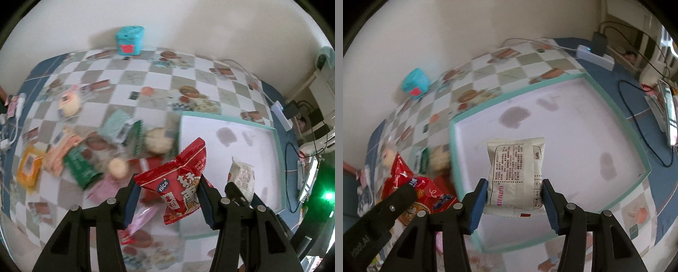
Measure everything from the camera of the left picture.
Query: Find the depth of the red bag seen at (180, 183).
A. 41.1 cm B. 10.7 cm C. 21.0 cm D. 80.7 cm
Result: B. 10.7 cm
Query: Could you estimate how much farther the spot at (197, 64) is from the camera than the spot at (152, 223)?
A. 27.1 cm B. 47.0 cm C. 9.0 cm D. 15.6 cm
Result: D. 15.6 cm
Query: How much distance separates the camera from the spot at (253, 138)?
A. 60.8 cm B. 131.9 cm C. 12.9 cm D. 28.0 cm
Result: D. 28.0 cm
Query: What depth would a depth sensor at the camera report for the spot at (245, 132)?
A. 101.8 cm B. 28.2 cm C. 53.6 cm D. 193.4 cm
Result: B. 28.2 cm
Query: The spot at (182, 42) — depth?
A. 16.7 cm B. 33.9 cm
Result: B. 33.9 cm
Query: distance from the spot at (253, 138) to the red bag seen at (180, 183)?
A. 14.7 cm B. 27.7 cm C. 7.8 cm D. 4.2 cm
Result: B. 27.7 cm
Query: Compare the depth of the spot at (186, 119) and the spot at (188, 169). Which is farther?
A. the spot at (188, 169) B. the spot at (186, 119)
Result: B. the spot at (186, 119)
Query: The spot at (182, 42) is how far from the spot at (152, 223)?
A. 80.9 cm B. 51.5 cm C. 200.0 cm D. 127.2 cm
Result: B. 51.5 cm
